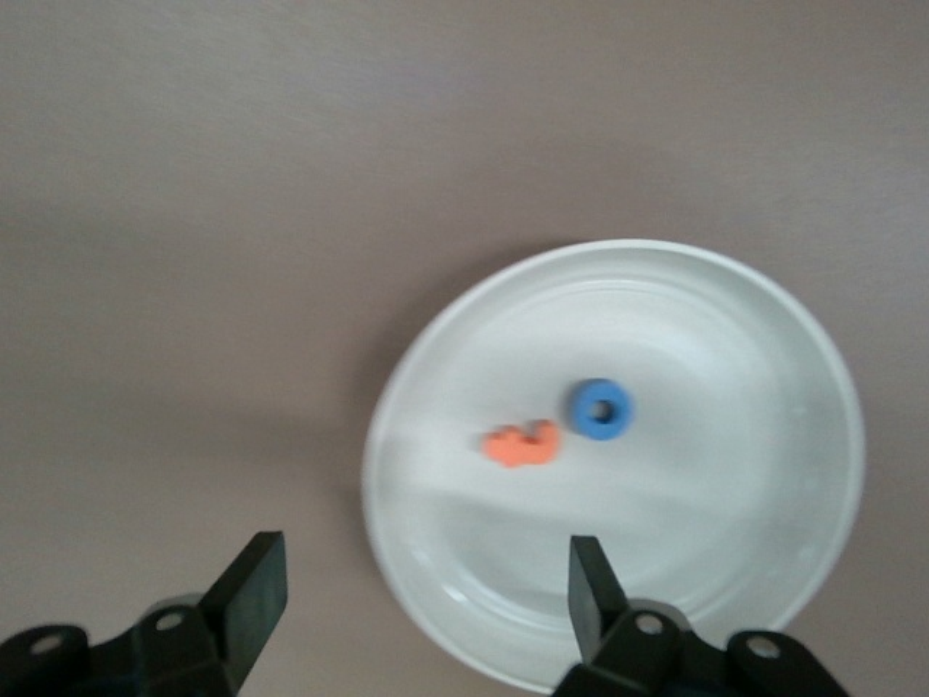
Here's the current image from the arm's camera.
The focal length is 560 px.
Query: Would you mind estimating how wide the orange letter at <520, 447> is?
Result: About 17mm across.
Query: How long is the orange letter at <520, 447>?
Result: Best guess, 33mm.
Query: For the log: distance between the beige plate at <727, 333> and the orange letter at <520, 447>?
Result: Straight line: 96mm.
